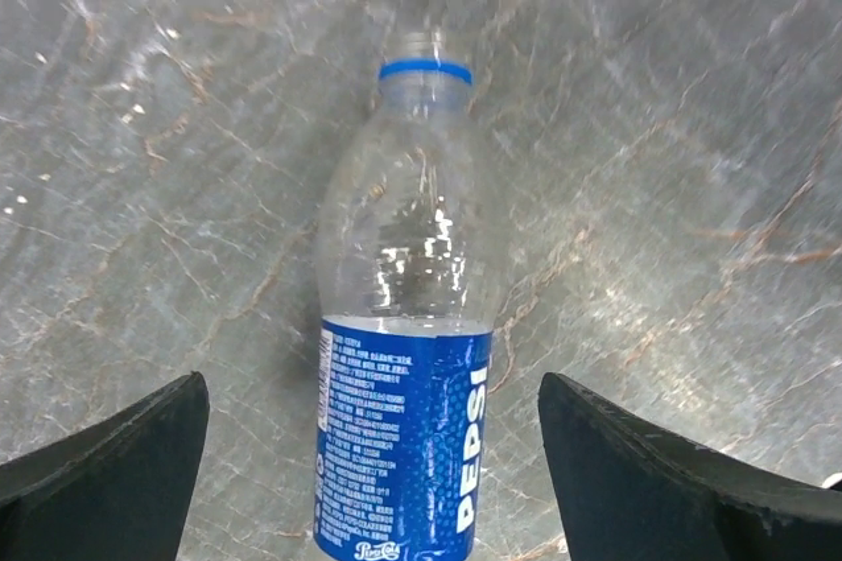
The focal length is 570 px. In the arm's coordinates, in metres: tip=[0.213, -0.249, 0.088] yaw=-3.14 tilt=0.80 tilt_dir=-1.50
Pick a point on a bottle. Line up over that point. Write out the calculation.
Bottle: pixel (411, 250)
Spot straight below the gripper: (376, 377)
Gap right in the picture ≈ 0.010 m
Gap up in the picture ≈ 0.037 m
Picture right, in the arm's axes = (cos(yaw), sin(yaw)) = (cos(-3.14), sin(-3.14)) = (-1.000, -0.002)
Picture up, in the arm's axes = (-sin(yaw), cos(yaw)) = (0.002, -1.000)
Move = gap right × picture right + gap up × picture up = 0.010 × (-1.000, -0.002) + 0.037 × (0.002, -1.000) = (-0.010, -0.037) m
Goal = tip + move = (0.213, -0.249) + (-0.010, -0.037) = (0.203, -0.286) m
Length of the move = √((-0.010)² + (-0.037)²) = 0.038 m
Lined up already (within 0.02 m)? 0.038 ≥ 0.02, so no
